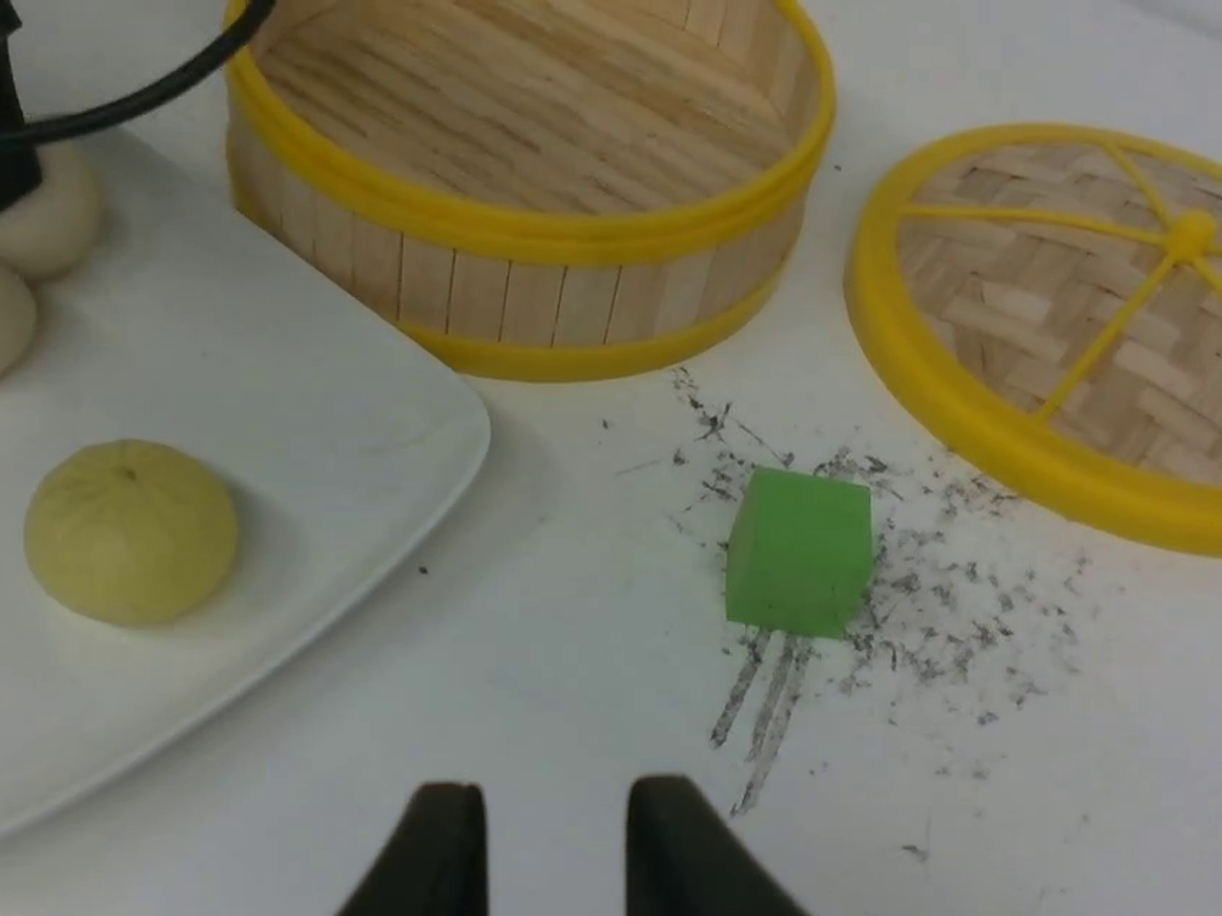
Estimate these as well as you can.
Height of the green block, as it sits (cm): 3.5
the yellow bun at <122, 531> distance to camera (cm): 33.9
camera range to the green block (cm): 36.8
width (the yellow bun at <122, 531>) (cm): 5.5
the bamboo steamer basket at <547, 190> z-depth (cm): 47.3
